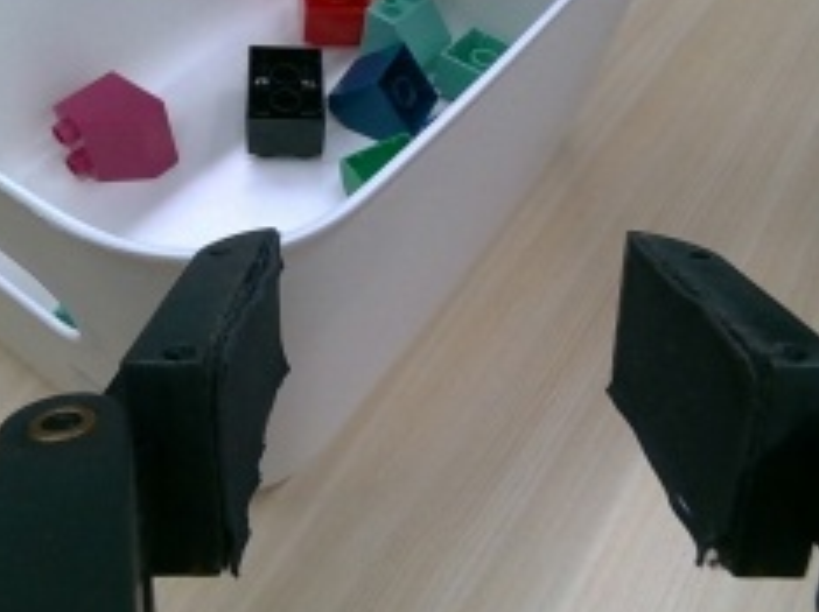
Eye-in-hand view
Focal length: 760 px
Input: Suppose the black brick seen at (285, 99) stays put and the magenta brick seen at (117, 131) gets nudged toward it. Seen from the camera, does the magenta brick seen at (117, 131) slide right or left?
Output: right
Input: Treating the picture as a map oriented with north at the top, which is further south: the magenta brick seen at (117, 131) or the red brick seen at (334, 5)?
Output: the magenta brick
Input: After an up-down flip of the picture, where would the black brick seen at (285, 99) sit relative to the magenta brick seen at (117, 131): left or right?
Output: right
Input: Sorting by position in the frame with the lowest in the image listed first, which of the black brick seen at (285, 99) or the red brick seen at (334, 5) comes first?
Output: the black brick
